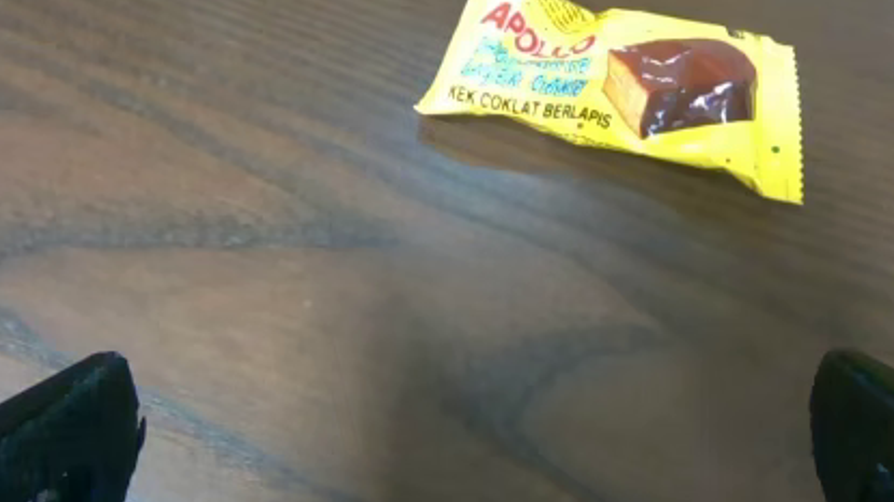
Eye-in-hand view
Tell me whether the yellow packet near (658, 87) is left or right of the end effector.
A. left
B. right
B
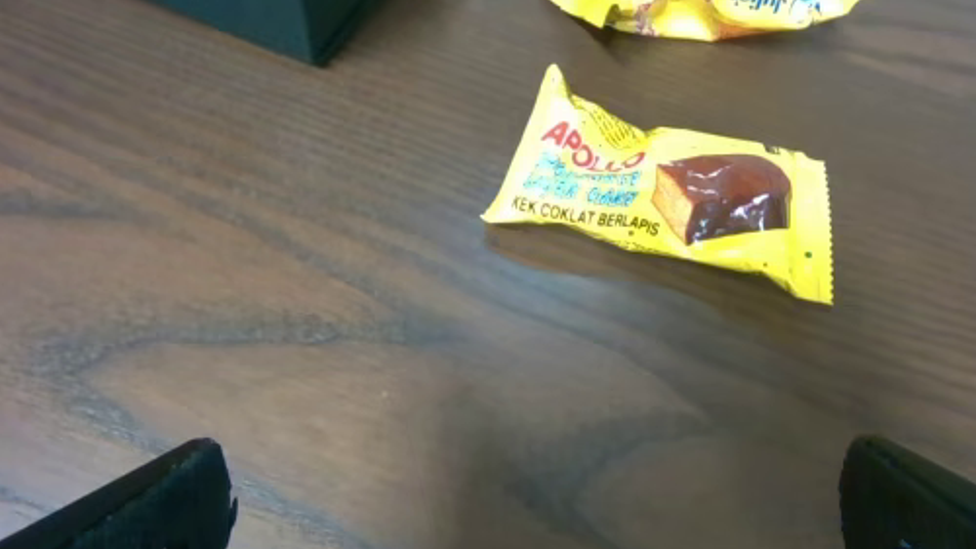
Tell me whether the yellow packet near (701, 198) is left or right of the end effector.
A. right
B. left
A
